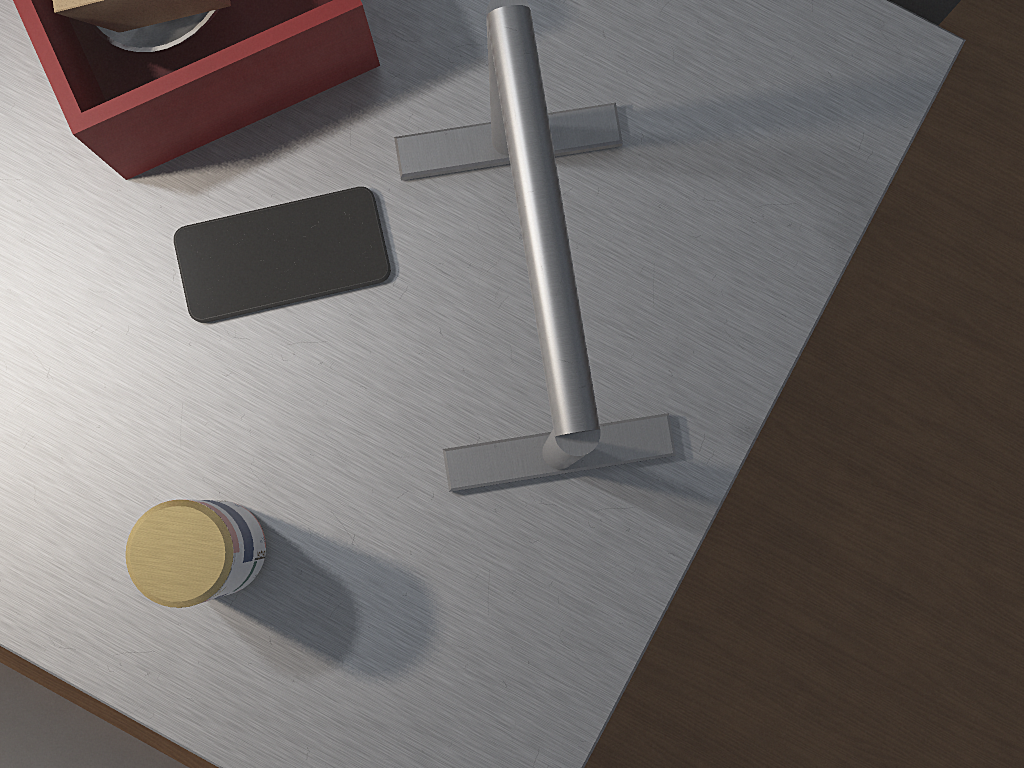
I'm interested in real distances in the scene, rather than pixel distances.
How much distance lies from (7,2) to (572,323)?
1.804ft

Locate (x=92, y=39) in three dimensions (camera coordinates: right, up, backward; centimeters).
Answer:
(-30.2, 24.8, -98.1)

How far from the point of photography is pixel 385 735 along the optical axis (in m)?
0.940

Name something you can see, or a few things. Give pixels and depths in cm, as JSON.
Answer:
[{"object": "can", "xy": [194, 551], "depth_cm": 83.0}]

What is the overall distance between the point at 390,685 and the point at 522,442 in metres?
0.192

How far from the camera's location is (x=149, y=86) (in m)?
0.858

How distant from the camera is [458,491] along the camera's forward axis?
955 millimetres

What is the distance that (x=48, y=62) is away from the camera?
33.82 inches

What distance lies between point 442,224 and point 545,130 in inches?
10.83

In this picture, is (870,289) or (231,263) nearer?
(231,263)

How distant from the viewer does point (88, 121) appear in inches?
33.69

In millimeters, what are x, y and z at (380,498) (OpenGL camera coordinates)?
(-92, -80, -955)

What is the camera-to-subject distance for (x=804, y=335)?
38.03 inches

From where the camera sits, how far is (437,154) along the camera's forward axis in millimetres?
965

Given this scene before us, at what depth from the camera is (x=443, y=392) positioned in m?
0.961

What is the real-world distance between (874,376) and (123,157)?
0.958m

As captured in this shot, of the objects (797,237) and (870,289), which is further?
(870,289)
